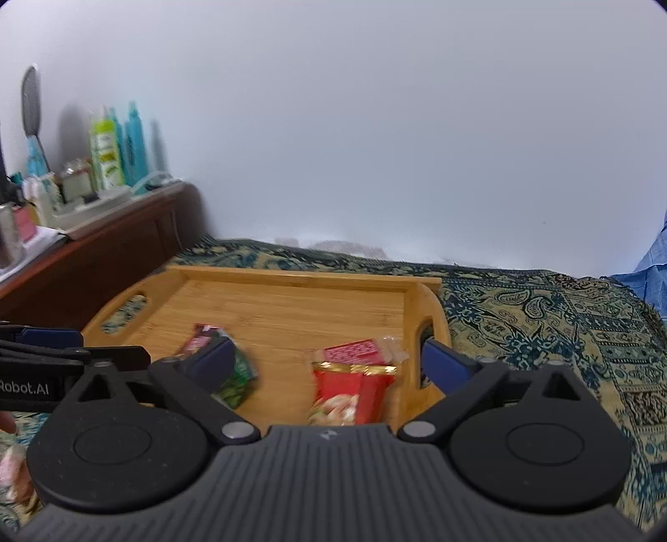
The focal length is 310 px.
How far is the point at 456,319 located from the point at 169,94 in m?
0.669

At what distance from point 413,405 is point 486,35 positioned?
0.492 meters

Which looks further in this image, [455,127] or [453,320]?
[455,127]

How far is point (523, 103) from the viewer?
1.166 feet

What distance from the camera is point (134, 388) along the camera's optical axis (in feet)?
0.230

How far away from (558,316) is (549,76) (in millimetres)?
355

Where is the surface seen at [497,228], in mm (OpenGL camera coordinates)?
(276, 62, -457)

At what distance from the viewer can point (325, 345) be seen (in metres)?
0.282

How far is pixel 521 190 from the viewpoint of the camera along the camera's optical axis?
0.418 metres

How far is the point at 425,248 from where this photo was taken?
0.514 meters

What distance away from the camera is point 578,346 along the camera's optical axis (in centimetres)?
24.8

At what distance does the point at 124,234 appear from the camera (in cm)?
44.1

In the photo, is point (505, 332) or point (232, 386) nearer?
point (232, 386)

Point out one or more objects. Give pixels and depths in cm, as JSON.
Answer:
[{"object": "red bag", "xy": [354, 392], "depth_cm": 18.6}, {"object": "tray", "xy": [292, 277], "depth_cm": 37.7}]

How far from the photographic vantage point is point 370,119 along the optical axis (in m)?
0.448

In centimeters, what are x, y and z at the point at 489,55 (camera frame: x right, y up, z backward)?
(23.7, 31.3, -33.9)

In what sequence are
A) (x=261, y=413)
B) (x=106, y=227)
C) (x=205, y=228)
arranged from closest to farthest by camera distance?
(x=261, y=413), (x=106, y=227), (x=205, y=228)

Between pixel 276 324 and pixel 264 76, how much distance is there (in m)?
0.420
